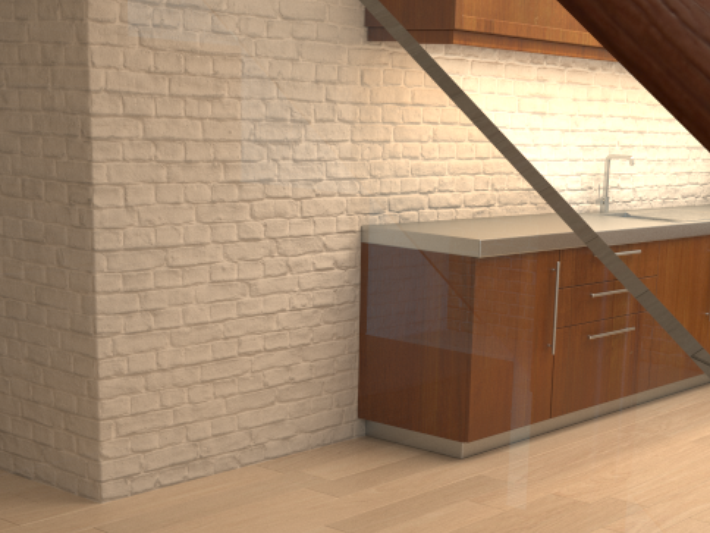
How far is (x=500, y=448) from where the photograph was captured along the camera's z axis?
0.46 metres

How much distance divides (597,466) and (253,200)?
19 centimetres

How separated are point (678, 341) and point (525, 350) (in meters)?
0.06

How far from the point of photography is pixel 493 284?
0.46 m

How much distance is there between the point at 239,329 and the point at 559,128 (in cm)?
602

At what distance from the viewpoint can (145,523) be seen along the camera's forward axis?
0.60 metres

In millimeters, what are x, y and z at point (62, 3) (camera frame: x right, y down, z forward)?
(-130, -116, 610)

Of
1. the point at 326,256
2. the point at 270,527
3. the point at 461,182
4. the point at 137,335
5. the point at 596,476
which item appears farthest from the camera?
the point at 137,335

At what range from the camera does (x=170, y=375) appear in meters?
0.58

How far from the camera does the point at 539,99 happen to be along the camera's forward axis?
20.6 ft

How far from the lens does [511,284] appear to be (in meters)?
0.45

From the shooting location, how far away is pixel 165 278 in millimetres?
578

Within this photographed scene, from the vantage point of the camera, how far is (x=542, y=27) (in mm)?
5433

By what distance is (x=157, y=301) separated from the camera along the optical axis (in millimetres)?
583

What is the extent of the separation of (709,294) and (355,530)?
6.33 metres

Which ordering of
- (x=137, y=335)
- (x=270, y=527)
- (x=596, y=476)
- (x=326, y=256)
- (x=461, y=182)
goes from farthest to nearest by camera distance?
(x=137, y=335) → (x=270, y=527) → (x=326, y=256) → (x=461, y=182) → (x=596, y=476)

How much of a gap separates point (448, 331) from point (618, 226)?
556 centimetres

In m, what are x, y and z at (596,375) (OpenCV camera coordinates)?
(0.08, 0.04, 0.43)

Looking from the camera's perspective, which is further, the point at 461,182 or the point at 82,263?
the point at 82,263

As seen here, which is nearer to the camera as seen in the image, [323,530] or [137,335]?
[323,530]

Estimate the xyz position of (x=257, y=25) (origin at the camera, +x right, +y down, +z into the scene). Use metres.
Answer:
(-0.04, -0.09, 0.53)

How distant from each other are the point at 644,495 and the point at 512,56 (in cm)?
579

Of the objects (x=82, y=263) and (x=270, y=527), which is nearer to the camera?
(x=270, y=527)
